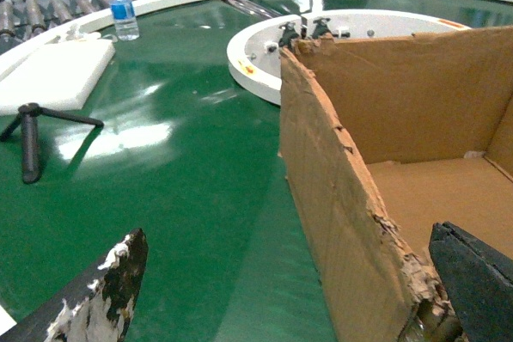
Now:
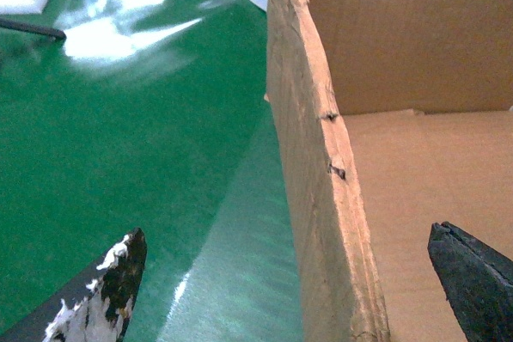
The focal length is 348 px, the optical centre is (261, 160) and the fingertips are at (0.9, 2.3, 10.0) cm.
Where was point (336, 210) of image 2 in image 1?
[351, 167]
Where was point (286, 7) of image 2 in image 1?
[299, 81]
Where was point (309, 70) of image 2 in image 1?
[323, 108]
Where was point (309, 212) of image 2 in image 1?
[330, 198]
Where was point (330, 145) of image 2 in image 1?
[341, 139]
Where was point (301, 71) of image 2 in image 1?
[315, 114]
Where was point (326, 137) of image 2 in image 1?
[338, 136]
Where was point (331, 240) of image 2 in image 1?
[352, 190]
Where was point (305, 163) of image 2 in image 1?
[323, 167]
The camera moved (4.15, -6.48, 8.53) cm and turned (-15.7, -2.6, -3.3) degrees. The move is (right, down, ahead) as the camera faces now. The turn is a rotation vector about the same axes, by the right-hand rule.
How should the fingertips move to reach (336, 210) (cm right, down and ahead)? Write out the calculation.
In image 1: (351, 167)
Lens distortion: small
Without the rotation = (351, 167) rotated by (15.7, 2.6, 3.3) degrees = (373, 75)
Parallax in y = 75 - 210 = -135 px
Pixels from centre = 75 - 160 = -85 px
Depth = (focal length * move down - pixels from centre * move ahead) / parallax = (348 * (-6.48) - (-85) * 8.53) / (-135) = (-2255.04 - (-725.05)) / (-135) = -1529.99 / (-135) = 11.3 cm
Right of the camera = (x - centre x) * depth / focal length = (336 - 261) * 11.3 / 348 = 2.4 cm
Down from the camera = (y - centre y) * depth / focal length = (210 - 160) * 11.3 / 348 = 1.6 cm
Offset = (right, down, depth) - fingertips = (2.4, 1.6, 11.3) - (0.9, 2.3, 10.0) = (1.5, -0.7, 1.3) cm
Between the fingers? maybe
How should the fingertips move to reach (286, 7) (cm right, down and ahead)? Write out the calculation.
In image 1: (299, 81)
Lens distortion: small
Without the rotation = (299, 81) rotated by (15.7, 2.6, 3.3) degrees = (328, -27)
Parallax in x = 328 - 286 = 42 px
Pixels from centre = 328 - 261 = 67 px
Depth = (focal length * move right - pixels from centre * move ahead) / parallax = (348 * 4.15 - 67 * 8.53) / 42 = (1444.2 - 571.51) / 42 = 872.69 / 42 = 20.8 cm
Right of the camera = (x - centre x) * depth / focal length = (286 - 261) * 20.8 / 348 = 1.5 cm
Down from the camera = (y - centre y) * depth / focal length = (7 - 160) * 20.8 / 348 = -9.1 cm
Offset = (right, down, depth) - fingertips = (1.5, -9.1, 20.8) - (0.9, 2.3, 10.0) = (0.6, -11.4, 10.8) cm
Between the fingers? no
